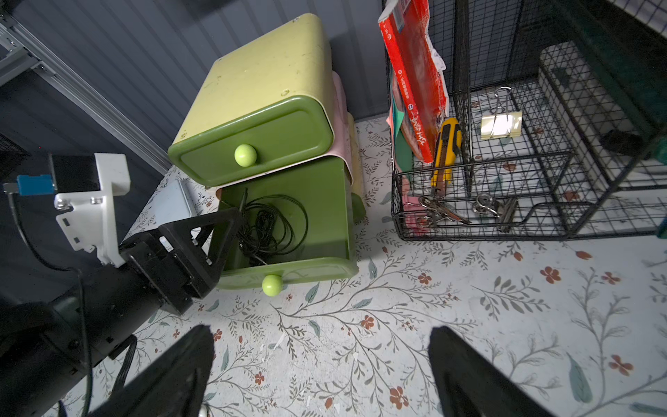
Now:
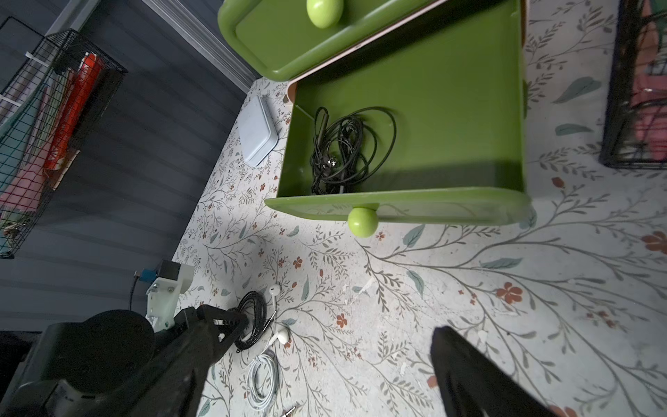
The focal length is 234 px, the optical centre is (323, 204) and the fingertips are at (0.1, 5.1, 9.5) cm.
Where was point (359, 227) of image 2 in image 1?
[270, 289]
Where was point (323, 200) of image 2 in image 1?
[244, 272]
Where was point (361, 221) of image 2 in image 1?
[272, 285]
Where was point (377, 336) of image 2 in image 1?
[289, 381]
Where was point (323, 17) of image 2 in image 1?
[245, 162]
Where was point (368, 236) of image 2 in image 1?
[277, 296]
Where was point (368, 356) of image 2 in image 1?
[282, 401]
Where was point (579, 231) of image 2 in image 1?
[395, 276]
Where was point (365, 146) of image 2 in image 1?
[275, 230]
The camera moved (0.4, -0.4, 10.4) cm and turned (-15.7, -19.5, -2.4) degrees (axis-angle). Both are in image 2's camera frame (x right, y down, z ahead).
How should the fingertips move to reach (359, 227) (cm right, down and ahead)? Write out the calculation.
In image 1: (270, 289)
Lens distortion: small
With the camera's turn undone = (270, 289) rotated by (15.7, 19.5, 2.4) degrees = (350, 220)
Shift in x = 350 - 359 = -9 px, too small to triangulate
Depth by eye ≈ 17.7 cm
Right of the camera = (x - centre x) * depth / focal length = (359 - 323) * 17.7 / 234 = 2.7 cm
Down from the camera = (y - centre y) * depth / focal length = (227 - 204) * 17.7 / 234 = 1.7 cm
From the fingertips = (right, down, depth) - fingertips = (2.7, 1.7, 17.7) - (0.1, 5.1, 9.5) = (2.6, -3.4, 8.2) cm
Between the fingers? no
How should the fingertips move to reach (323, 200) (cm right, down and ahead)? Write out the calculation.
In image 1: (244, 272)
Lens distortion: small
With the camera's turn undone = (244, 272) rotated by (15.7, 19.5, 2.4) degrees = (327, 202)
Shift in x = 327 - 323 = 4 px, too small to triangulate
Depth by eye ≈ 17.2 cm
Right of the camera = (x - centre x) * depth / focal length = (323 - 323) * 17.2 / 234 = 0.0 cm
Down from the camera = (y - centre y) * depth / focal length = (200 - 204) * 17.2 / 234 = -0.3 cm
From the fingertips = (right, down, depth) - fingertips = (0.0, -0.3, 17.2) - (0.1, 5.1, 9.5) = (-0.1, -5.4, 7.7) cm
Between the fingers? no
